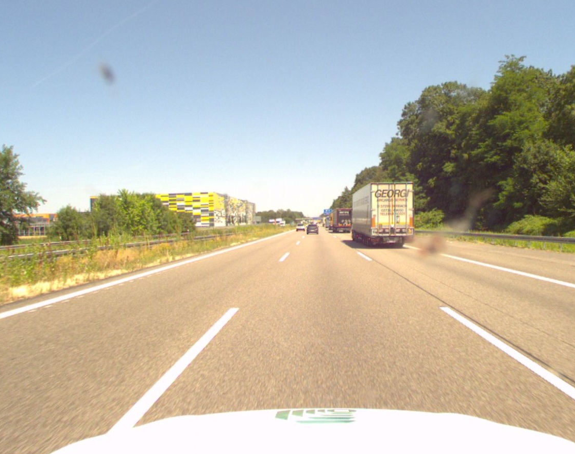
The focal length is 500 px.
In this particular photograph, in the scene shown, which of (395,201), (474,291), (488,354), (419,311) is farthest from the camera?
(395,201)

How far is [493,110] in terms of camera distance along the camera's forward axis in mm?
73101

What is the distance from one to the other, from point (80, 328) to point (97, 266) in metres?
9.27

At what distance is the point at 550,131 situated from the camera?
65720 millimetres

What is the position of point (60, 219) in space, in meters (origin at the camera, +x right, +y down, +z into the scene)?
(-32.28, -1.16, 73.81)

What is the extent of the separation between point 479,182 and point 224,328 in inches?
2784

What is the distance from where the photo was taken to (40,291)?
11726 millimetres

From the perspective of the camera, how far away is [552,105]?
77.1 meters

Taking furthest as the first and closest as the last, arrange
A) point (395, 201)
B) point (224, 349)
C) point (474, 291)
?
point (395, 201) > point (474, 291) > point (224, 349)

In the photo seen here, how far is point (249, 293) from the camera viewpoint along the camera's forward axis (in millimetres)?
11034

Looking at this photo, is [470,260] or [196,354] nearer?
[196,354]

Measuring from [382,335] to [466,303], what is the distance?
3.22 metres

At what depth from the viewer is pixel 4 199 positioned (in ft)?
168

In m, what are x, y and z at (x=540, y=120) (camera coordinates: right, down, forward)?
(40.36, -16.63, 76.75)

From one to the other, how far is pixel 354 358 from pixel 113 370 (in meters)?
2.59

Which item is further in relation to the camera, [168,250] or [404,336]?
[168,250]

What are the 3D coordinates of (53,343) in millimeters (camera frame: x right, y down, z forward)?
(-2990, 1493, 6649)

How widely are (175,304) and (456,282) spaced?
6.86 meters

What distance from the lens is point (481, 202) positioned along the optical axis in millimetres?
71339

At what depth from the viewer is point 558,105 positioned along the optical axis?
205 ft

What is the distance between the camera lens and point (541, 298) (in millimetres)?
9517

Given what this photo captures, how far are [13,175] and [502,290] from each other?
2144 inches
